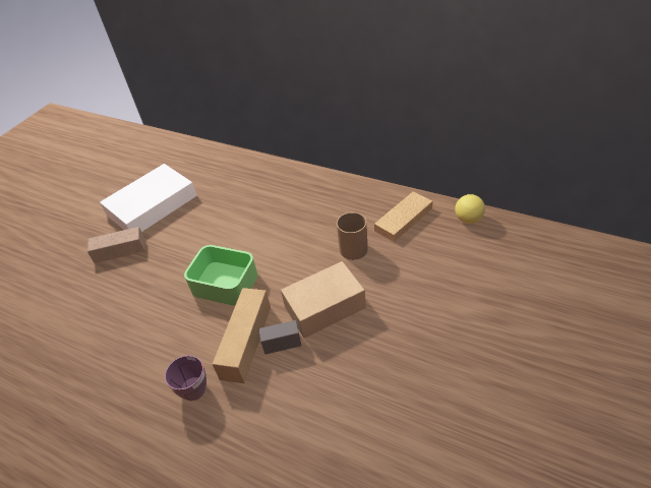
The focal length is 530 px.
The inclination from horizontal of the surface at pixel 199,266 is 88°.
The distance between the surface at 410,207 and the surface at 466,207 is 11.2 cm.
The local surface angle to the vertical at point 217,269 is 90°.
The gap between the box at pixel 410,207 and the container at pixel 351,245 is 3.6 cm.
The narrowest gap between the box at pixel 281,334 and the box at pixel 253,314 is 0.6 cm.
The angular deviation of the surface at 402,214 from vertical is 90°.
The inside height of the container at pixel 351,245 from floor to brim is 7.1 cm.
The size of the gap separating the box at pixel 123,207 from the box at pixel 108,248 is 1.2 cm.
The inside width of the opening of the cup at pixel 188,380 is 5.6 cm.
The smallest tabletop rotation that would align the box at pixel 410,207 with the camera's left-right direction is 46°.
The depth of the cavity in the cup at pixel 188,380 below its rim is 5.0 cm.
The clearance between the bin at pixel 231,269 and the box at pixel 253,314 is 1.2 cm.
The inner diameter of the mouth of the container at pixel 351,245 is 5.2 cm.
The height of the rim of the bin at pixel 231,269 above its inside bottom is 4.4 cm.
